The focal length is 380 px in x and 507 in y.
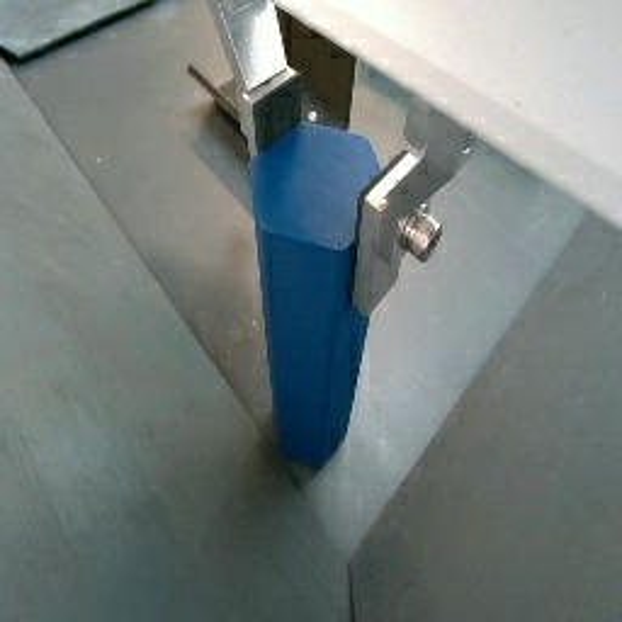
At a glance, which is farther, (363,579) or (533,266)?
(533,266)

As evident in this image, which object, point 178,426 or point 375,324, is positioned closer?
point 178,426

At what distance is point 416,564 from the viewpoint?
18.4 centimetres

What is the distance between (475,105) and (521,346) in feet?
0.721

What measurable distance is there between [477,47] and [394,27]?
0.019 m

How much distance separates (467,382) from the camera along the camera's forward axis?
26.8 cm

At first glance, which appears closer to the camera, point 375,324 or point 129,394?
point 129,394

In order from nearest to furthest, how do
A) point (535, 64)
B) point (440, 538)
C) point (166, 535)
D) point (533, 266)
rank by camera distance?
1. point (535, 64)
2. point (166, 535)
3. point (440, 538)
4. point (533, 266)

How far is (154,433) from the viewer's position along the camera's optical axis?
18.6cm

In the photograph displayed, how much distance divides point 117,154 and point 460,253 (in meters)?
0.319

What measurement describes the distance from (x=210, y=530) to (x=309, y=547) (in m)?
0.058

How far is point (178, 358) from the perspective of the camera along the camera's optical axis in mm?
237

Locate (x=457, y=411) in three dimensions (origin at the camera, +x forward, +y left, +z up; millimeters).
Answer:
(249, -101, -50)

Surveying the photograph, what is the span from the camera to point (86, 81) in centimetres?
40.4

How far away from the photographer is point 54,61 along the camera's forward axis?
1.369 ft

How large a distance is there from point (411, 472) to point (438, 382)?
55mm

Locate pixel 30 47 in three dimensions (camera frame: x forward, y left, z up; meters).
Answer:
(0.414, 0.301, 0.218)

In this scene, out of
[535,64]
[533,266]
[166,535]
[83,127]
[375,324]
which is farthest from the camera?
[83,127]

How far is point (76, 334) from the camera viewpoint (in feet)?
0.654

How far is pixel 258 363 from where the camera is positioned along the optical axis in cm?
26.9

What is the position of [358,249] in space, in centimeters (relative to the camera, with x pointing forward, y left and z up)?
(11.1, -1.6, 1.4)

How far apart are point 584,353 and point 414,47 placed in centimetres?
20.8

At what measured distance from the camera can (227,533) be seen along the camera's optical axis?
174mm
